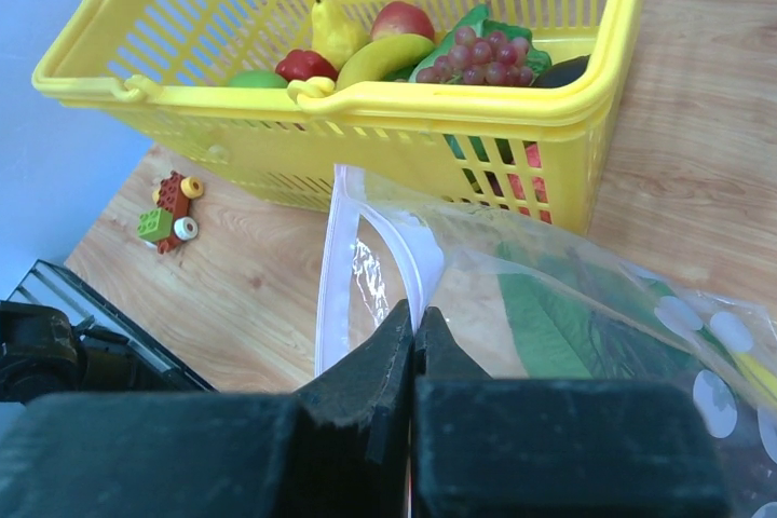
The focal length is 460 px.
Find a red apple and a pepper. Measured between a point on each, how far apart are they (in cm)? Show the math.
Red apple: pixel (395, 21), depth ≈ 50.4 cm
Pepper: pixel (302, 65), depth ≈ 50.9 cm
Gap in the image plane ≈ 11.3 cm
Depth gap = 50.9 - 50.4 = 0.5 cm
Straight-line distance = sqrt(gap in the image plane^2 + depth gap^2) = sqrt(11.3^2 + 0.5^2) = 11.3 cm
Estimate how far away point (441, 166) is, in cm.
28.8
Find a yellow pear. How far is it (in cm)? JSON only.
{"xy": [338, 32], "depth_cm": 54.5}
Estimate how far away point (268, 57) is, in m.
0.554
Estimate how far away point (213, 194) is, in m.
0.607
